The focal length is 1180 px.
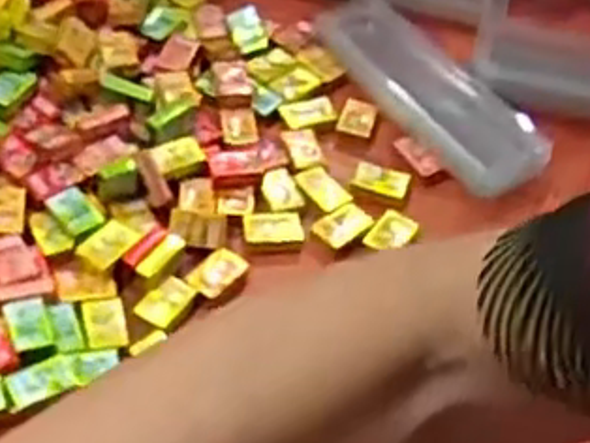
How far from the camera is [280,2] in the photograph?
2.075 feet

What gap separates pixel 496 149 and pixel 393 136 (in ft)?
0.162

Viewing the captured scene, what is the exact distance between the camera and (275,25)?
2.034 ft

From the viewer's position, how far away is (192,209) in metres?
0.526

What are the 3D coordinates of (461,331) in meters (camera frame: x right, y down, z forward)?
(0.045, 0.030, 0.326)

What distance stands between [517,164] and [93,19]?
22.1cm

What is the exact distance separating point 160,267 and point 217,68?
0.426 feet

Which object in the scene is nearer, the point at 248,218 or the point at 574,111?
the point at 248,218

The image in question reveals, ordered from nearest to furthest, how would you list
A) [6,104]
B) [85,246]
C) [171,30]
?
[85,246]
[6,104]
[171,30]

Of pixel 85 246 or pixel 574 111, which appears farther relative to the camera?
pixel 574 111

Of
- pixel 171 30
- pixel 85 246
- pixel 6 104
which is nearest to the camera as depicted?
pixel 85 246

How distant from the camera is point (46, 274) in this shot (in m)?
0.484

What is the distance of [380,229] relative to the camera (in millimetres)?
534

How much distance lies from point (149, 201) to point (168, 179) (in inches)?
0.54

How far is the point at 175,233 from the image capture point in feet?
1.669

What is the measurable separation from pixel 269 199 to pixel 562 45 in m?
0.191

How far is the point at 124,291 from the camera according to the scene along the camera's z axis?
494mm

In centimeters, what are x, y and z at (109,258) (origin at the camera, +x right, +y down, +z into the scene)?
(-7.8, 1.5, 49.4)

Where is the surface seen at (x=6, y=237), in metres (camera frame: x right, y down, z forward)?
(-0.122, 0.007, 0.494)

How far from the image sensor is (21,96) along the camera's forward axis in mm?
549

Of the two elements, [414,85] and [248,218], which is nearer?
[248,218]

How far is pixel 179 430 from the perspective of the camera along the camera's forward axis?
0.305 metres

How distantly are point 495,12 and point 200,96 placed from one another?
0.553 feet
